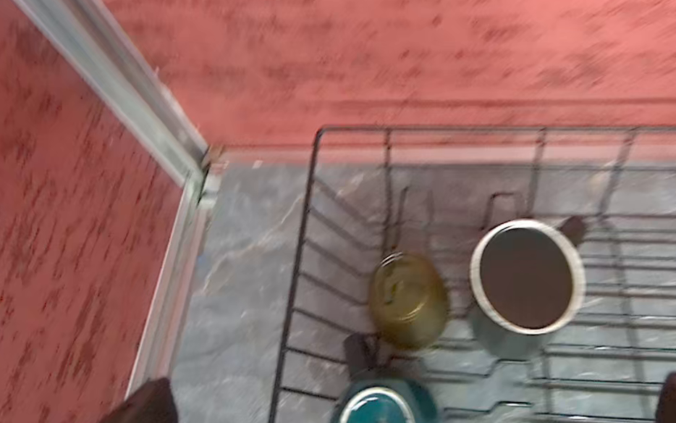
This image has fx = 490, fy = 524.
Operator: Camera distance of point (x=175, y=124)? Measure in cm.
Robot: 56.6 centimeters
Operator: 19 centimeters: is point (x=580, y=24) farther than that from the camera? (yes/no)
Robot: yes
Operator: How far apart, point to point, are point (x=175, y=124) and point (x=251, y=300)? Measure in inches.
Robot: 7.9 inches
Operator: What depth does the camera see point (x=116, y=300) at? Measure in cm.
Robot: 53.9 centimeters
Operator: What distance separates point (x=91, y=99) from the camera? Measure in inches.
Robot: 18.8 inches
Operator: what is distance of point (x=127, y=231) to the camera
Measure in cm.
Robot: 54.8 centimeters
